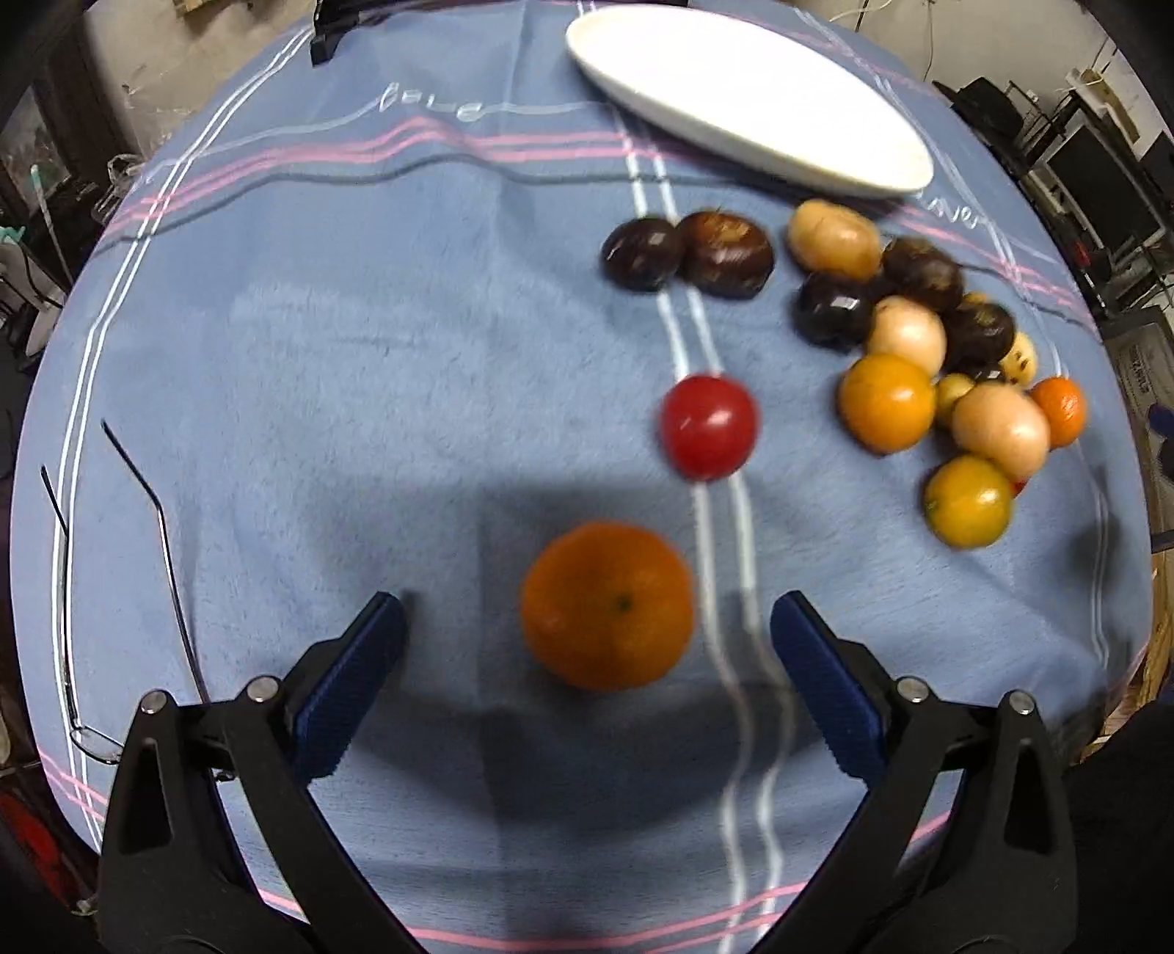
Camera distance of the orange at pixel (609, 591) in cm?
about 9.9 centimetres

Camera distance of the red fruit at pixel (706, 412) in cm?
about 12.5 centimetres

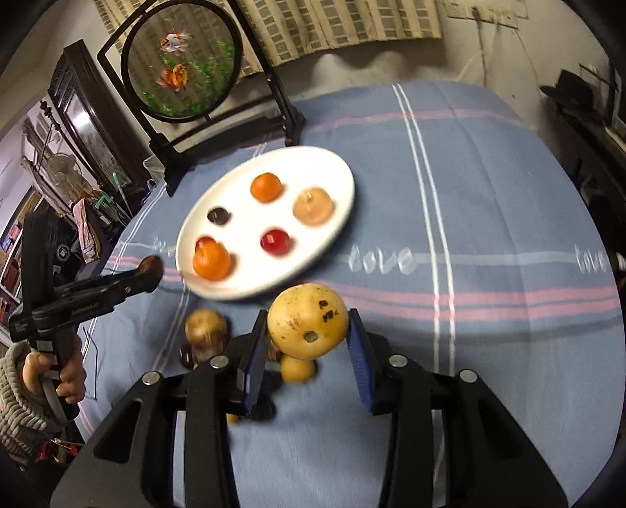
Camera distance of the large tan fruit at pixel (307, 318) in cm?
about 10.2 centimetres

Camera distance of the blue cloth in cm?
about 18.6 centimetres

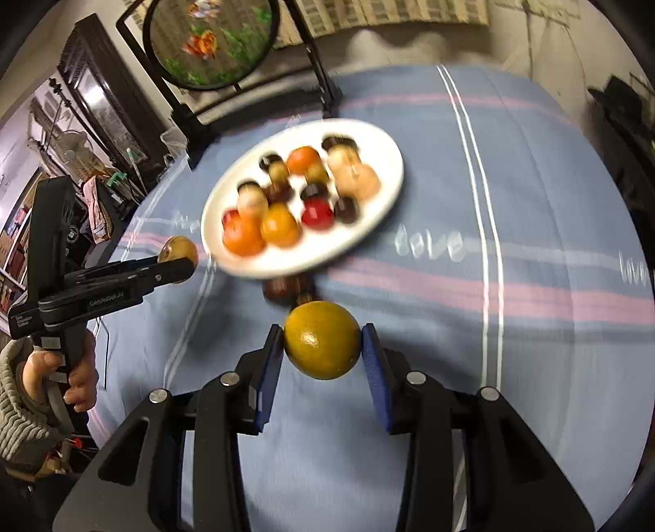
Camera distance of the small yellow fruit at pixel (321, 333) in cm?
about 10.7 centimetres

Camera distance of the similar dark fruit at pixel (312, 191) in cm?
about 26.2 centimetres

